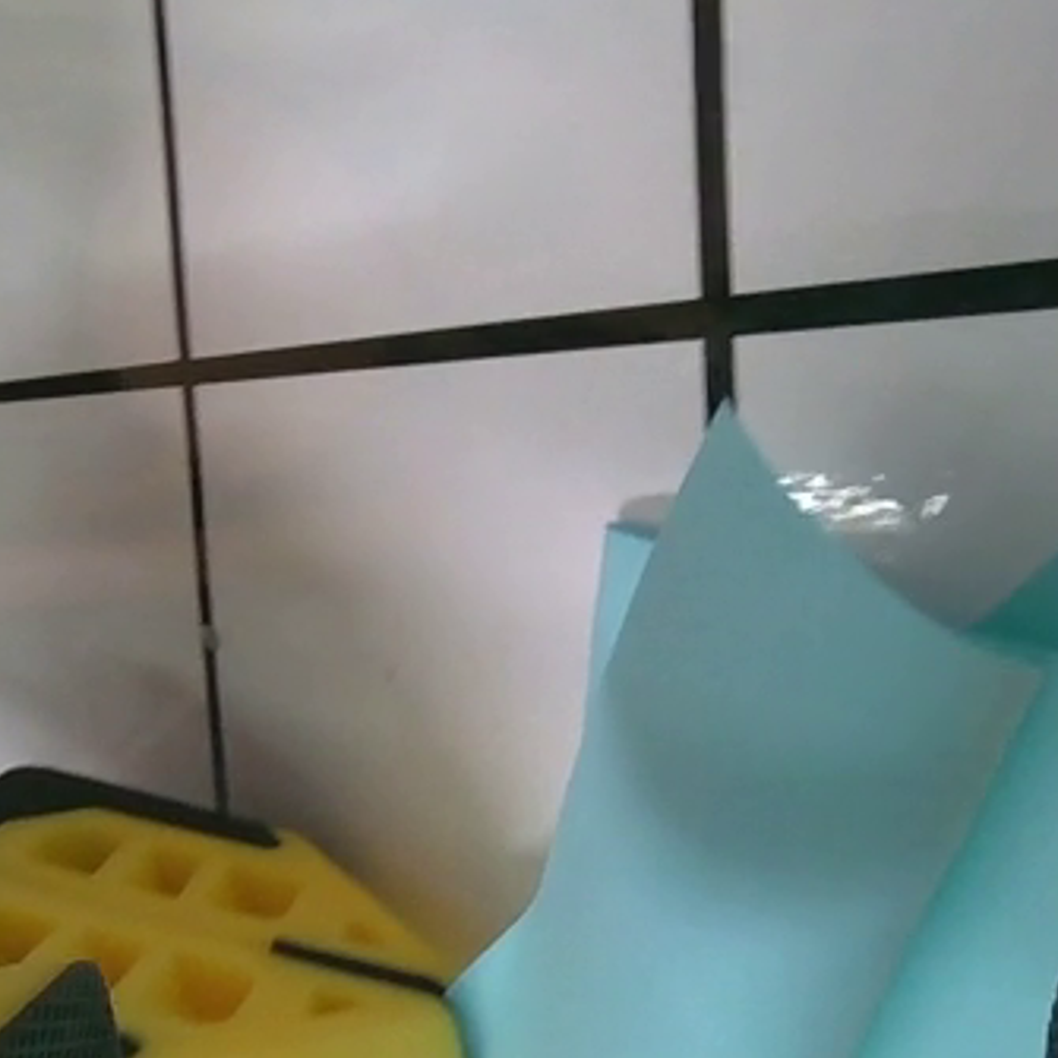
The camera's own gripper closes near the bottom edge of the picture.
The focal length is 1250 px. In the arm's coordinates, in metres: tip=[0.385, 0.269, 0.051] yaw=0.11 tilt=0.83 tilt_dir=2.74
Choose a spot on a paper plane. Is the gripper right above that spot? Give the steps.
Paper plane: pixel (873, 832)
Going straight down, the gripper lands at: (808, 908)
Offset right in the picture ≈ 0.005 m
Offset up in the picture ≈ 0.008 m
Picture right, in the arm's axes = (cos(yaw), sin(yaw)) = (cos(0.11), sin(0.11)) = (0.994, 0.110)
Picture up, in the arm's axes = (-sin(yaw), cos(yaw)) = (-0.110, 0.994)
Move = offset right × picture right + offset up × picture up = 0.005 × (0.994, 0.110) + 0.008 × (-0.110, 0.994) = (0.004, 0.009) m
Target = tip + move = (0.385, 0.269) + (0.004, 0.009) = (0.389, 0.278) m
Length of the move = √(0.004² + 0.009²) = 0.010 m
Lined up (within 0.02 m)? 0.010 < 0.02, so yes
